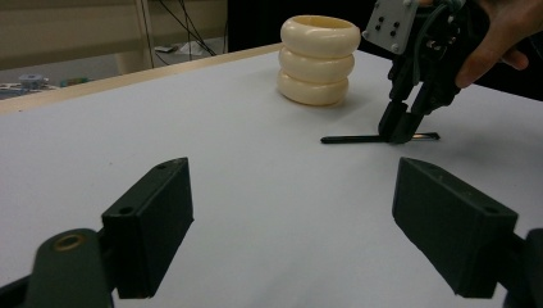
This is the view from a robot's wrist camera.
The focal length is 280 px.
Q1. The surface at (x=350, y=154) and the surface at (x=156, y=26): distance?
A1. roughly 161.4 cm

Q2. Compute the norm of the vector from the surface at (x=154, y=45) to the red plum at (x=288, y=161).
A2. red plum not visible

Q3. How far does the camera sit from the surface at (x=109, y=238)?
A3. roughly 6.6 cm

